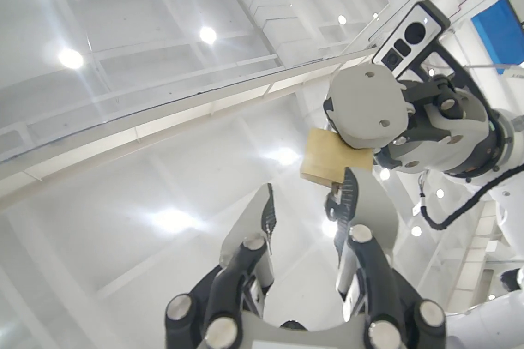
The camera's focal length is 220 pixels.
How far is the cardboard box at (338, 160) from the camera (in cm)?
14.5
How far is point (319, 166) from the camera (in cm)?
14.7
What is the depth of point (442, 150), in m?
0.174
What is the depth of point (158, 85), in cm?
262.8
